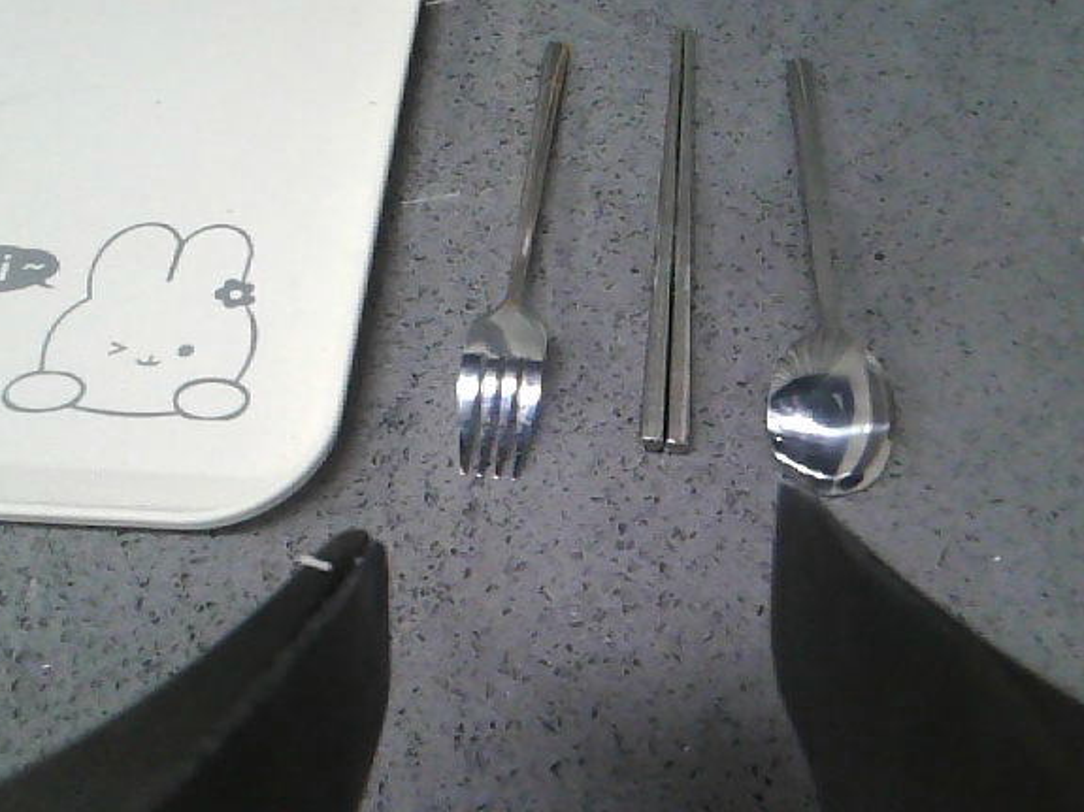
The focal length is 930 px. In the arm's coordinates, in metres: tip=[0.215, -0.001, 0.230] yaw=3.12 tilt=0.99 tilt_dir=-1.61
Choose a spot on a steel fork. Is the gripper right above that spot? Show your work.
Steel fork: pixel (517, 285)
Going straight down, the gripper lands at: (581, 787)
Offset right in the picture ≈ -0.017 m
Offset up in the picture ≈ 0.142 m
Picture right, in the arm's axes = (cos(yaw), sin(yaw)) = (cos(3.12), sin(3.12)) = (-1.000, 0.022)
Picture up, in the arm's axes = (-sin(yaw), cos(yaw)) = (-0.022, -1.000)
Move = offset right × picture right + offset up × picture up = -0.017 × (-1.000, 0.022) + 0.142 × (-0.022, -1.000) = (0.014, -0.142) m
New position = tip + move = (0.215, -0.001) + (0.014, -0.142) = (0.229, -0.143) m
Length of the move = √(0.014² + (-0.142)²) = 0.143 m
Lined up (within 0.02 m)? 0.143 ≥ 0.02, so no
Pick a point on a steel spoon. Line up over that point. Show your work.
Steel spoon: pixel (828, 409)
Going straight down, the gripper lands at: (581, 787)
Offset right in the picture ≈ 0.073 m
Offset up in the picture ≈ 0.099 m
Picture right, in the arm's axes = (cos(yaw), sin(yaw)) = (cos(3.12), sin(3.12)) = (-1.000, 0.022)
Picture up, in the arm's axes = (-sin(yaw), cos(yaw)) = (-0.022, -1.000)
Move = offset right × picture right + offset up × picture up = 0.073 × (-1.000, 0.022) + 0.099 × (-0.022, -1.000) = (-0.075, -0.097) m
New position = tip + move = (0.215, -0.001) + (-0.075, -0.097) = (0.140, -0.098) m
Length of the move = √((-0.075)² + (-0.097)²) = 0.123 m
Lined up to begin with (within 0.02 m)? 0.123 ≥ 0.02, so no
